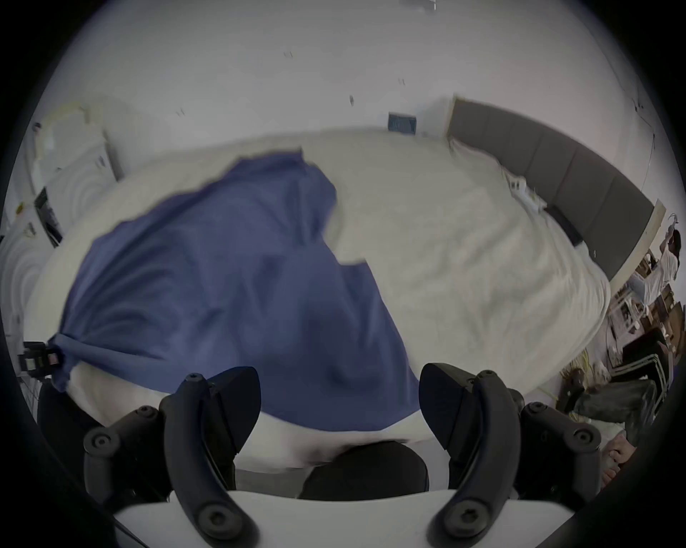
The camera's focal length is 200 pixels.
Query: Give me the depth of the surface at <371, 368>.
[A] 0.16 m
[B] 0.08 m
[C] 0.32 m
Result: [A]
Query: Camera distance of the surface at <455, 127>?
[A] 0.22 m
[B] 0.34 m
[C] 0.52 m
[D] 0.80 m
Result: [D]
Query: How far into the scene is the surface at <367, 130>, counting from the camera?
[A] 1.16 m
[B] 0.66 m
Result: [B]
Query: How far from the camera would you say the surface at <327, 445> is?
[A] 0.13 m
[B] 0.21 m
[C] 0.08 m
Result: [A]
Query: How far does the camera sit from the surface at <288, 212>?
[A] 0.57 m
[B] 0.27 m
Result: [B]
Query: Guess how far the surface at <271, 306> is from the lens.
[A] 0.10 m
[B] 0.36 m
[C] 0.19 m
Result: [C]
